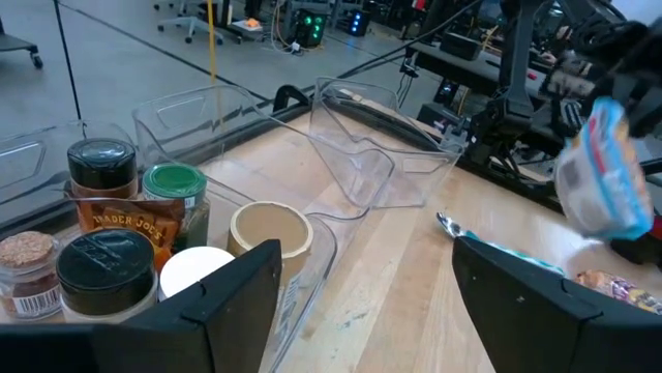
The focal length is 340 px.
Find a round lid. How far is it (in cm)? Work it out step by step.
Location: (107, 258)
Edge pixels: (99, 231), (115, 312)
Apparent span = √((115 - 99)² + (312 - 231)²) = 83 px
Actual span ≈ 4.6 cm
Distance from the camera = focal length × actual span / apparent span = 340 × 4.6 / 83 = 18.8 cm
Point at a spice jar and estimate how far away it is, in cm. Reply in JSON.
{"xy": [28, 250], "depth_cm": 22.9}
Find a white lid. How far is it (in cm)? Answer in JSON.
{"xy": [199, 260], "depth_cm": 19.6}
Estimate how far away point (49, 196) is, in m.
0.307
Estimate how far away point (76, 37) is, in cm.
283.4
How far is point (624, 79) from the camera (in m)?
0.373
